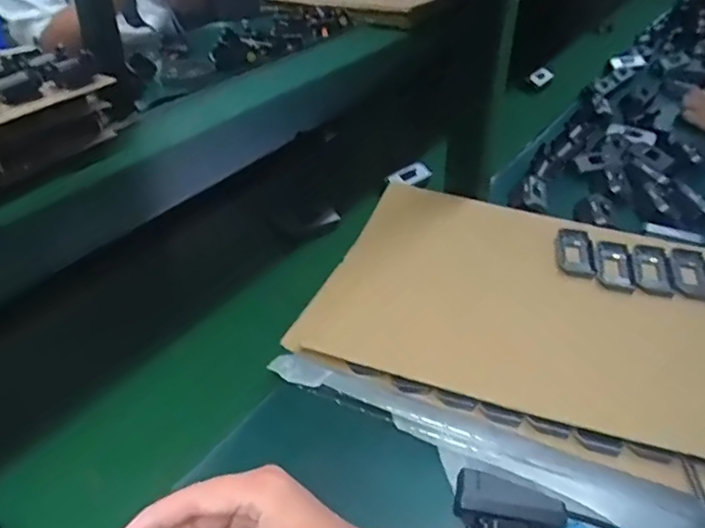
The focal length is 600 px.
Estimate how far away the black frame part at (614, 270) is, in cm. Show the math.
Edges: (608, 242), (617, 290)
Physical span ≈ 5.2 cm
Apparent span = √((617 - 608)² + (290 - 242)²) = 49 px
Depth = focal length · physical span / apparent span = 600 · 5.2 / 49 = 63.7 cm
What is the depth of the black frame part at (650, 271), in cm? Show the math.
Edges: (644, 246), (656, 295)
Physical span ≈ 5.3 cm
Apparent span = √((656 - 644)² + (295 - 246)²) = 50 px
Depth = focal length · physical span / apparent span = 600 · 5.3 / 50 = 63.6 cm
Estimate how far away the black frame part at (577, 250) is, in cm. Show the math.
Edges: (575, 230), (575, 276)
Physical span ≈ 5.0 cm
Apparent span = 276 - 230 = 46 px
Depth = focal length · physical span / apparent span = 600 · 5.0 / 46 = 65.2 cm
